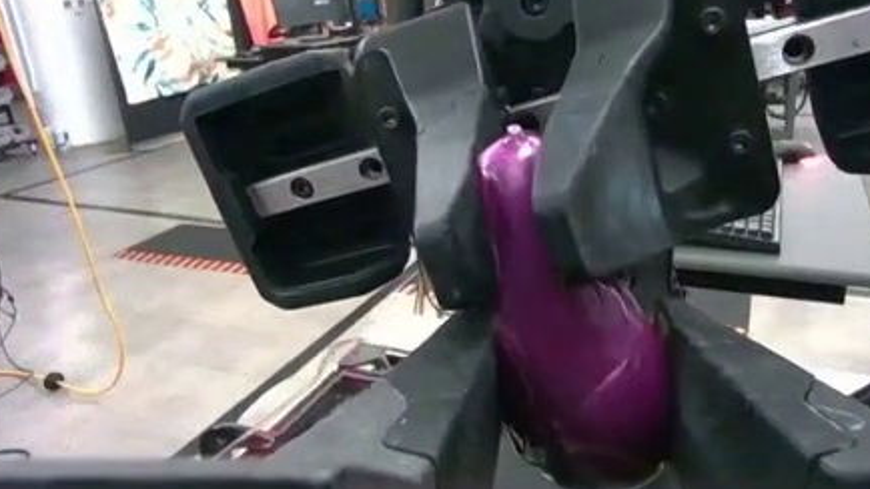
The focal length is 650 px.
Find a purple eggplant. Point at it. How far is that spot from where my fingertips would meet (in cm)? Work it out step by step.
Where the fingertips would meet: at (581, 324), depth: about 11.0 cm
Purple eggplant: at (566, 325), depth: about 8.6 cm
Forward = object depth - fingertip depth = 8.6 - 11.0 = -2.4 cm
Right of the fingertips: about -0.4 cm
Down from the fingertips: about -0.4 cm
Distance = sqrt(forward^2 + right^2 + down^2) = sqrt((-2.4)^2 + (-0.4)^2 + (-0.4)^2) = 2.5 cm
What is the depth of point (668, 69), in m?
0.129
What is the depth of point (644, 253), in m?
0.094
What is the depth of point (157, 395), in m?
2.370
